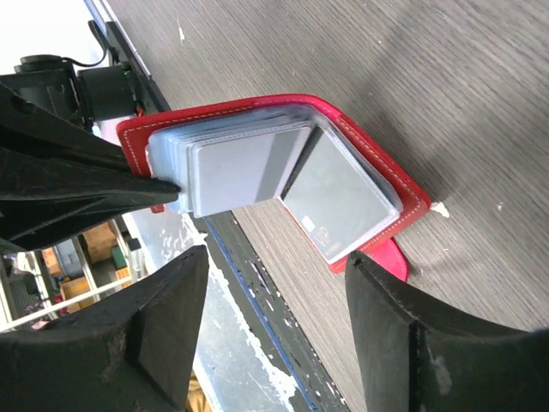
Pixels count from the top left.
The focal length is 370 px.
What's the range from the camera to the point at (445, 136)? 15.2 centimeters.
Could you estimate how far the point at (383, 18) is from the camera? 16.0 centimeters.
Estimate the distance from the camera to the point at (364, 191). 17.0 centimeters.
Guess how far the point at (334, 101) is from the lens. 20.1 centimeters.
The point at (314, 330) is how far from the camera? 30.0 centimeters.
Who's closer to the camera, the point at (148, 60) or the point at (466, 92)? The point at (466, 92).
